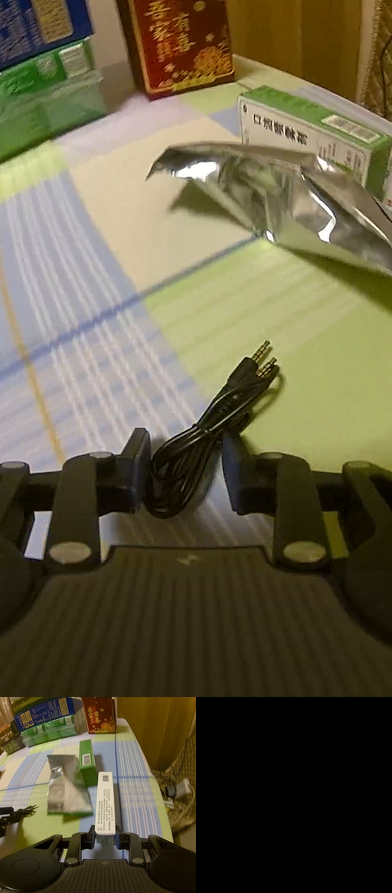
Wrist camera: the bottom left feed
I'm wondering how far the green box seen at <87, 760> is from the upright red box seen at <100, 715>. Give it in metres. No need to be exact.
0.23 metres

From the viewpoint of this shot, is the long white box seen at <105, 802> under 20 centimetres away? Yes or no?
yes

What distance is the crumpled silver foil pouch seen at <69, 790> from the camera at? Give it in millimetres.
204 millimetres

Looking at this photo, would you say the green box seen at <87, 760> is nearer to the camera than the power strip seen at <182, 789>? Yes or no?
yes

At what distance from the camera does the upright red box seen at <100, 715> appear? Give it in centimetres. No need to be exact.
32 centimetres

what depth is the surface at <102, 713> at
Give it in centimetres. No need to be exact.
31 centimetres

